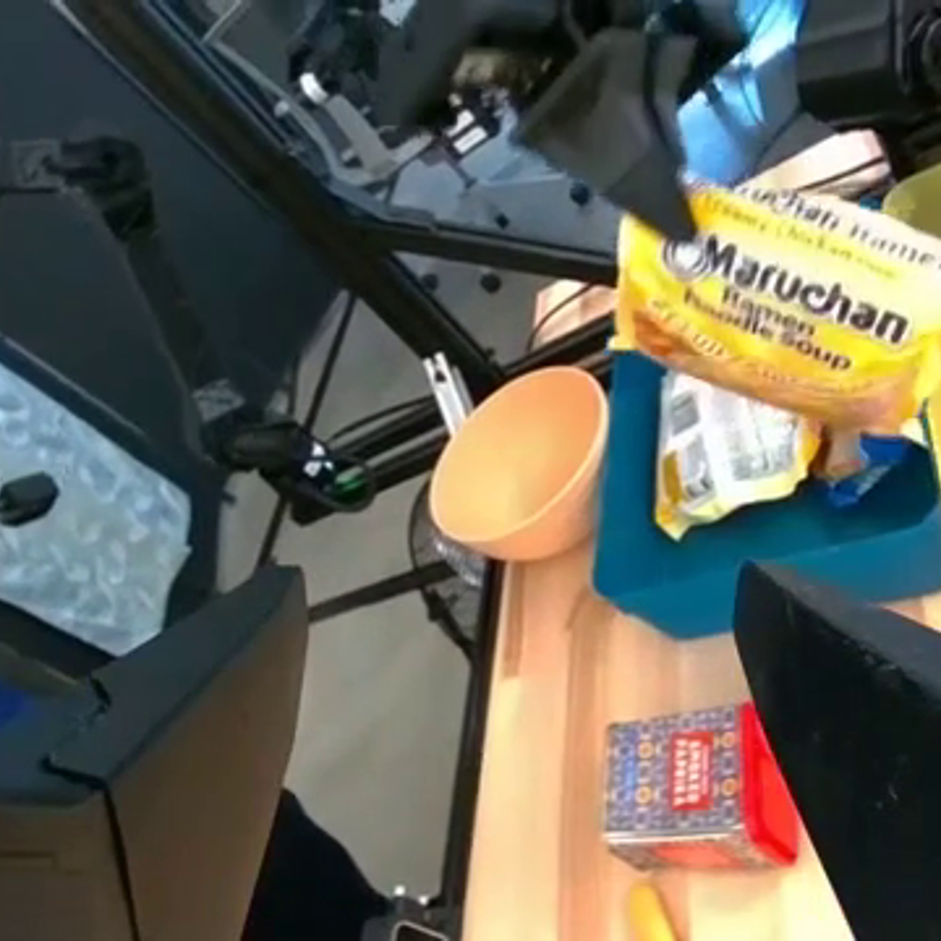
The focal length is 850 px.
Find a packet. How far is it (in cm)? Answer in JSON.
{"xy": [795, 309], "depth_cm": 31.1}
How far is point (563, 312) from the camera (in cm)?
79.6
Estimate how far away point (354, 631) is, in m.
2.209
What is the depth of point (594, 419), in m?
0.590
